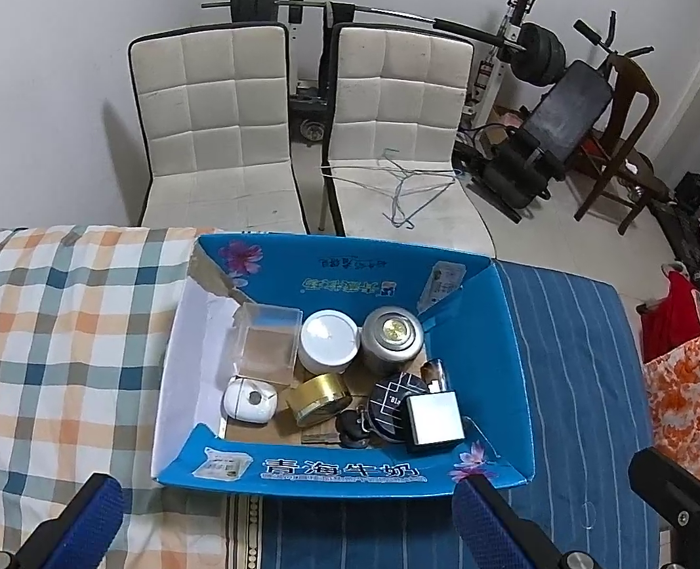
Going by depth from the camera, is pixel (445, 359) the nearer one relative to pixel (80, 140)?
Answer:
Yes
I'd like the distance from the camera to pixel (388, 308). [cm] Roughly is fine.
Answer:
Pixel (388, 308) sits about 46 cm away.
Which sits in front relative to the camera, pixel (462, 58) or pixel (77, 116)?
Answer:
Pixel (77, 116) is closer to the camera.
